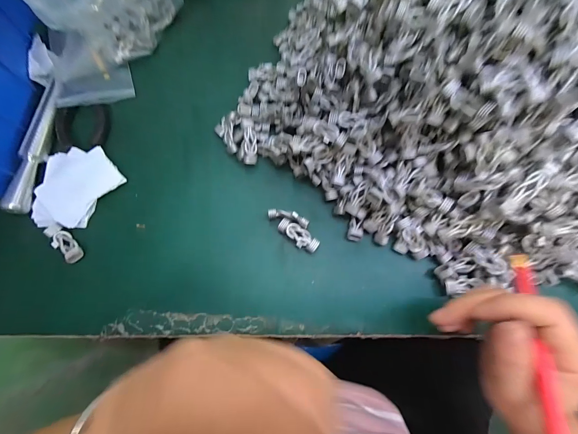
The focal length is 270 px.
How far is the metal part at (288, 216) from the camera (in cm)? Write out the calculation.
Edge pixels: (267, 212), (309, 222)
Real size ≈ 4.5 cm
Size in the image = √((309 − 267)² + (222 − 212)²) = 43 px
Distance from the camera = focal length × real size ÷ size in the image = 270 × 4.5 ÷ 43 = 28.3 cm
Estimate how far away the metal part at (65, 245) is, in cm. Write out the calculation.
Edge pixels: (55, 233), (79, 261)
Real size ≈ 3.7 cm
Size in the image = √((79 − 55)² + (261 − 233)²) = 37 px
Distance from the camera = focal length × real size ÷ size in the image = 270 × 3.7 ÷ 37 = 27.0 cm
